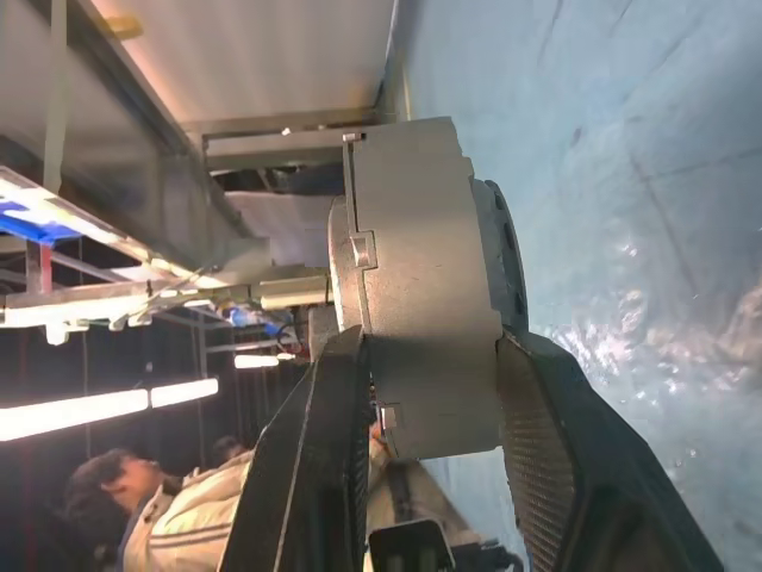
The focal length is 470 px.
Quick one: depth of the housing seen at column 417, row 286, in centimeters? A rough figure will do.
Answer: 9 centimeters
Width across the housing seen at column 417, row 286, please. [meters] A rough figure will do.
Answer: 0.04 meters
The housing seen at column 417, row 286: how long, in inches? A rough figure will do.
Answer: 3 inches
